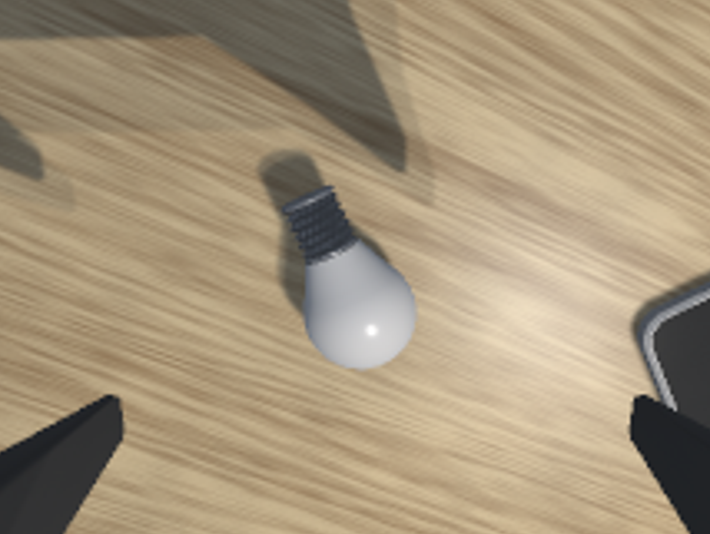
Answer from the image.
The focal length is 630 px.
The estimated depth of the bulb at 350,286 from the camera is 17.4cm.
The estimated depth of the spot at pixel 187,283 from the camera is 20.4cm.
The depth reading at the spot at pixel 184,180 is 19.7cm.
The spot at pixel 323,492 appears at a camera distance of 22.3cm.
